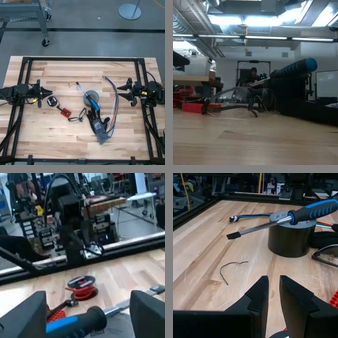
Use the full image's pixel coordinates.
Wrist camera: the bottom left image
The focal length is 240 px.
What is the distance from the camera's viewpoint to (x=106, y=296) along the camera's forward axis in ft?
1.766

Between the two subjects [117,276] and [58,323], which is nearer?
[58,323]

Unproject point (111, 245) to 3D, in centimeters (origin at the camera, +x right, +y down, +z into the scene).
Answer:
(10.9, -3.9, 93.9)

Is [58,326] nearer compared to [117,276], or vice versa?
[58,326]

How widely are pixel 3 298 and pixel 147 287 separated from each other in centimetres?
39.7

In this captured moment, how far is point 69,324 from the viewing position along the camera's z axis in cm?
27.0

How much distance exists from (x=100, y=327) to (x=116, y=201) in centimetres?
205.2

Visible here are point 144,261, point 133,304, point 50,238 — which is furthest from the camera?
point 144,261

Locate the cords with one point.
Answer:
[81, 284]

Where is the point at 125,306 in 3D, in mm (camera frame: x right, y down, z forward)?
(59, 70, 330)

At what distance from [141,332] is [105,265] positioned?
64.4cm

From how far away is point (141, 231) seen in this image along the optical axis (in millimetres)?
4071

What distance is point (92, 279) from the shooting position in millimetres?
562

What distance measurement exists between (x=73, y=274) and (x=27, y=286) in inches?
5.62

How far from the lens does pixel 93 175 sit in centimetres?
453.7

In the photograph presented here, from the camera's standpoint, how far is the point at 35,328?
0.080 metres

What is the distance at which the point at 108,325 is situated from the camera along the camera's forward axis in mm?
323

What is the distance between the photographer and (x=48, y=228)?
1.988ft
